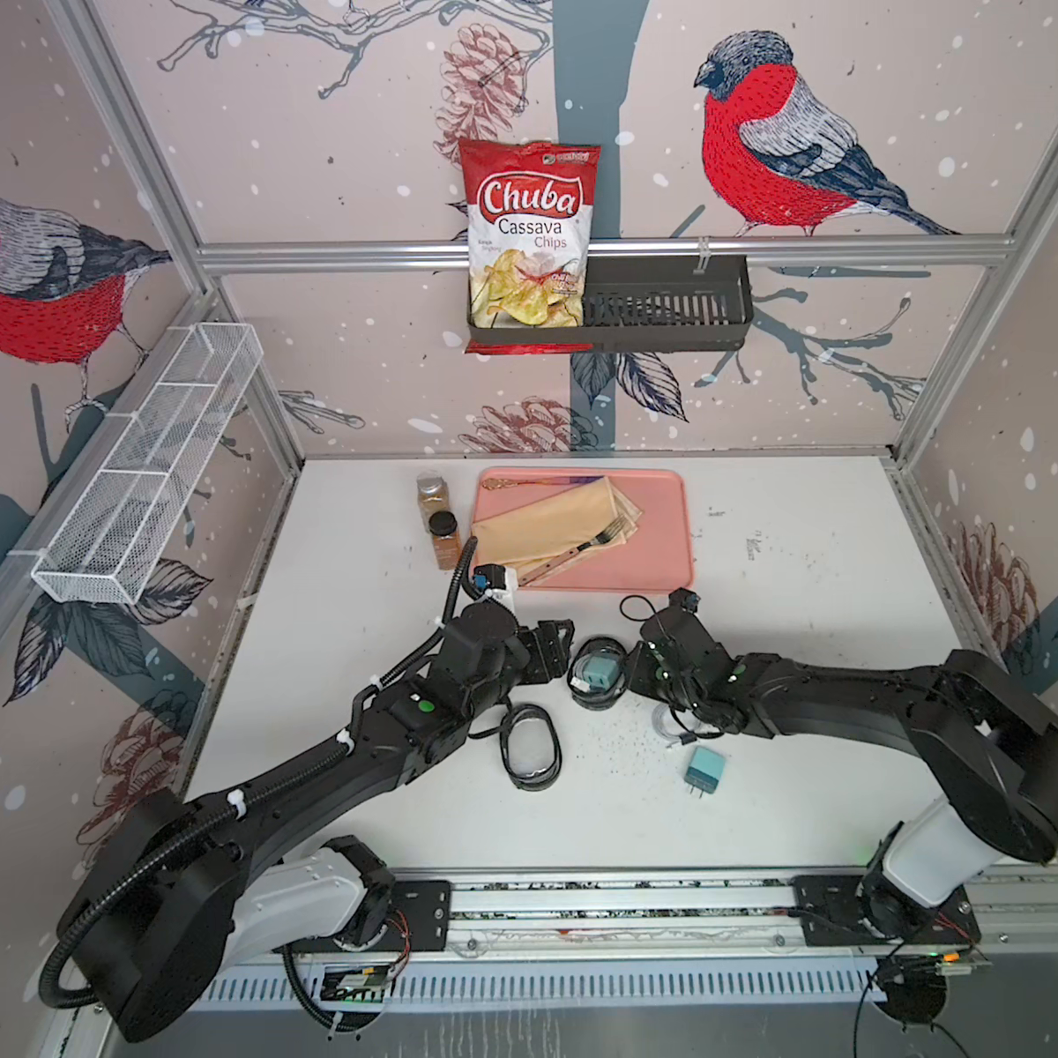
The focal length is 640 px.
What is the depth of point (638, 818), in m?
0.832
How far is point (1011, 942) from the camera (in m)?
0.726
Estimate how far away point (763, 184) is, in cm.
90.7
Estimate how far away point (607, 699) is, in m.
0.883
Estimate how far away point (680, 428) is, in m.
1.238
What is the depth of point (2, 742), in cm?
64.7
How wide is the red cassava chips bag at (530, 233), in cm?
17.5
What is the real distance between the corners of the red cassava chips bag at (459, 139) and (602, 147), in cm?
18.6
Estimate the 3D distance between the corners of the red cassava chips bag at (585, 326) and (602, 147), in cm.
22.7
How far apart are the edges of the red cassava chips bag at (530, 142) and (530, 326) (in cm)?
23.0
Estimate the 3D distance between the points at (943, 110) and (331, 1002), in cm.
131.0
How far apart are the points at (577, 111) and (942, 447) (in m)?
0.856
